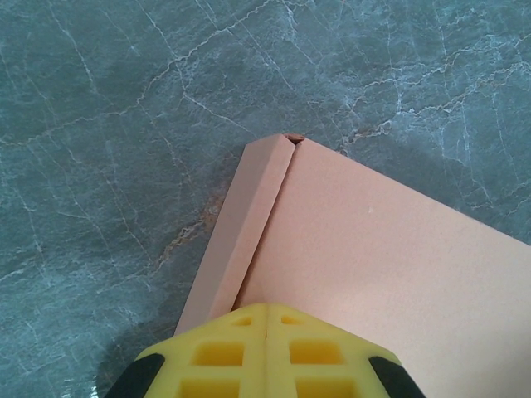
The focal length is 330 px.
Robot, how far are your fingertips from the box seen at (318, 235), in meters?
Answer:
Around 0.029 m, I'd say.
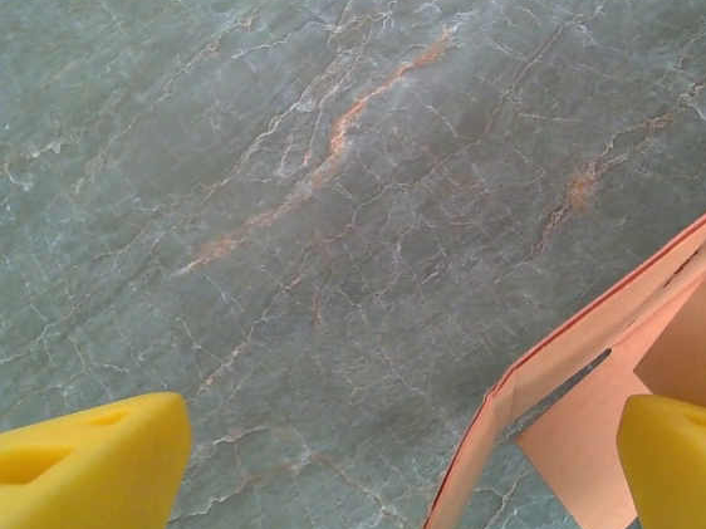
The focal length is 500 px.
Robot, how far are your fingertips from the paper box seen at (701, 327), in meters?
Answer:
Around 0.057 m, I'd say.
